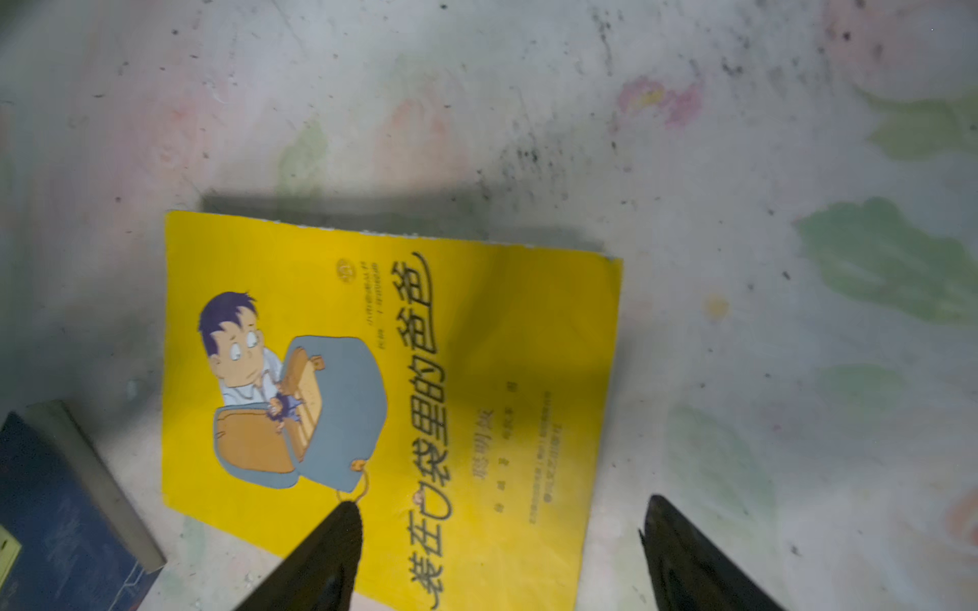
1. Reading the scene right to left like a line of text, which comes first, the yellow book at <385, 372> or the navy book at <103, 578>?
the yellow book
2. Leave the leftmost of the two items and take the other. Which one gets taken, the navy book at <103, 578> or the yellow book at <385, 372>?
the yellow book
3. In the OpenGL convention, where the camera looks down the negative z axis, which object has a z value nearer to zero, the navy book at <103, 578> or the yellow book at <385, 372>?
the yellow book
4. If a second camera were placed far out along the first camera's view direction, facing back at it, which object would it see as more distant, the yellow book at <385, 372> or the navy book at <103, 578>?
the yellow book
